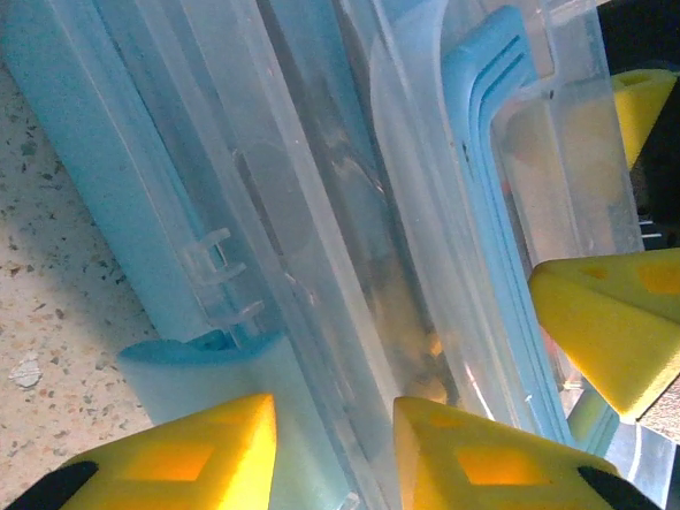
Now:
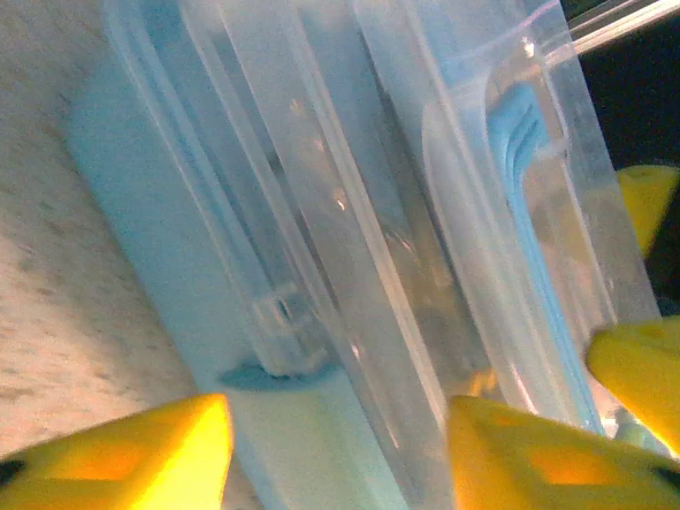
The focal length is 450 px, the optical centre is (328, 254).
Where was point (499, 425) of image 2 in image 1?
on the gripper
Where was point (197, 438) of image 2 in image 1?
on the gripper
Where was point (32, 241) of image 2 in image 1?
[34, 126]
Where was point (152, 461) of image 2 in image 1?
on the gripper
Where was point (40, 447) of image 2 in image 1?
on the gripper
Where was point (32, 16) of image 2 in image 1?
out of view
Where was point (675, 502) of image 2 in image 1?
on the gripper
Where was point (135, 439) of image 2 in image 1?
on the gripper
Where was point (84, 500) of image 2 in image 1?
on the gripper
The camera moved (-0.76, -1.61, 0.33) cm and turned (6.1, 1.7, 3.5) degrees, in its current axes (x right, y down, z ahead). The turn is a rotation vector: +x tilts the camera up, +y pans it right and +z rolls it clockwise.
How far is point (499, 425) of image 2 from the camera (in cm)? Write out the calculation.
Same point in image 1: it moves with the camera, so can't triangulate
Depth by eye ≈ 7.5 cm
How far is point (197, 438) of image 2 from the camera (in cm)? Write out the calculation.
Same point in image 1: it moves with the camera, so can't triangulate
Depth by eye ≈ 7.5 cm
